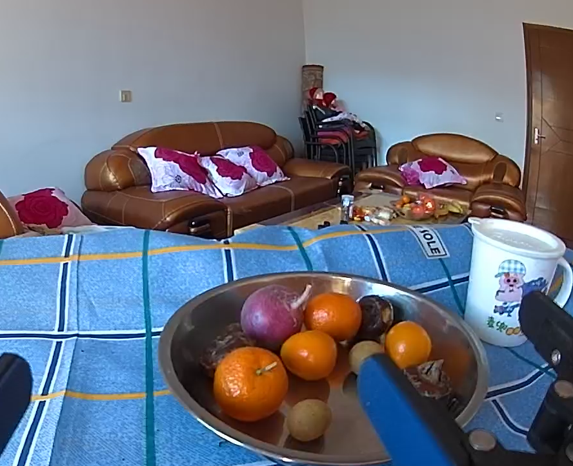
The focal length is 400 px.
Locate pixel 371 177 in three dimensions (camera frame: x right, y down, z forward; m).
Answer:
(0.773, -0.490, 3.477)

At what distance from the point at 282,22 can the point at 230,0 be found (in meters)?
0.85

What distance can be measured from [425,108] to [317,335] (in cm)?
416.9

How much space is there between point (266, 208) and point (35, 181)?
155.4 cm

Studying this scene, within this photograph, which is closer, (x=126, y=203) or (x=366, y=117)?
(x=126, y=203)

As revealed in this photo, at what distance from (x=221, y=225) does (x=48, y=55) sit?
163.5 centimetres

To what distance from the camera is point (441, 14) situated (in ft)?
11.72

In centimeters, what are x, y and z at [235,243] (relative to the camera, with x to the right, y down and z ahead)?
(-4.9, 1.0, 38.2)

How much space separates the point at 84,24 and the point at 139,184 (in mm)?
1266

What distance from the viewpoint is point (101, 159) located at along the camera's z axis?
243.1 centimetres

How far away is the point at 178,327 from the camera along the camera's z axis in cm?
27.3

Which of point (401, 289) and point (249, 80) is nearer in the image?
point (401, 289)

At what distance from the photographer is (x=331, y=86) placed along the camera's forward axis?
14.506ft

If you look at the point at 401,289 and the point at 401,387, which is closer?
the point at 401,387

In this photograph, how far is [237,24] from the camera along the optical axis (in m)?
3.49

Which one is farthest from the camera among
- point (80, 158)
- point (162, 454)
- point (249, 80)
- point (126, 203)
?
point (249, 80)

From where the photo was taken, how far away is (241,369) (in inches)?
8.80

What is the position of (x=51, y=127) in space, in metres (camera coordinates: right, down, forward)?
(-1.511, -0.719, 2.198)

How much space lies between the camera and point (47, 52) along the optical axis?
206.4 cm

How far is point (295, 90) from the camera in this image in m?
4.40

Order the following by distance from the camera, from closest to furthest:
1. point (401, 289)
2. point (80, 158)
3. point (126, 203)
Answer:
point (401, 289) → point (126, 203) → point (80, 158)

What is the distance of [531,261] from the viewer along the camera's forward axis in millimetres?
289

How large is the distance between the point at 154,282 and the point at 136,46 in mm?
2901
